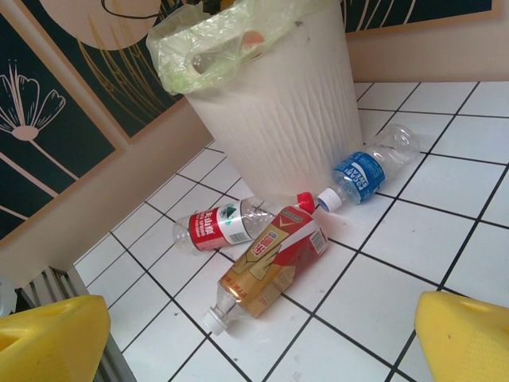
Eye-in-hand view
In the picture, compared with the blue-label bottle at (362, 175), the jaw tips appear lower.
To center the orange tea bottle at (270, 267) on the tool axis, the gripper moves 17mm right and 170mm down.
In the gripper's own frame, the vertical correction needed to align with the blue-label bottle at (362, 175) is 92mm down.
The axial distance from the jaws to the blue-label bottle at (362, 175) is 319mm.
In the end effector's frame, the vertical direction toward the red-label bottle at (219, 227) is down.
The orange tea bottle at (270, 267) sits 283mm from the gripper's fingertips.
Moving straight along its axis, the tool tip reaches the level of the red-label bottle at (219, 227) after 327mm.
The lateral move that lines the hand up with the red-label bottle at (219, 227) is 55mm left.
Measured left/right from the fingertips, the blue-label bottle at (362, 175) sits 141mm right.
